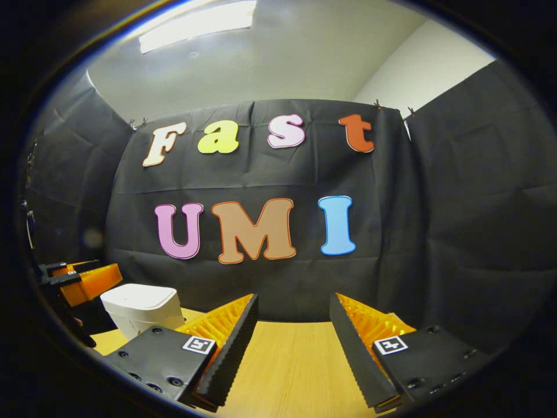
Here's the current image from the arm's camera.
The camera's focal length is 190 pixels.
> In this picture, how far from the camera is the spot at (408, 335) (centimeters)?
About 5.6 centimeters from the camera.
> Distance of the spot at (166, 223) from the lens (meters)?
About 0.831 meters.
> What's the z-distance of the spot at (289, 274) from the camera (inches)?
About 30.1 inches.
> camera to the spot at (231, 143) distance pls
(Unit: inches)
The depth is 36.5 inches.
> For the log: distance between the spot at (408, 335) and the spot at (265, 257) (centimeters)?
roughly 75.7 centimeters
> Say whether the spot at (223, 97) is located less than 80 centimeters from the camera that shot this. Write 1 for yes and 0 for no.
0
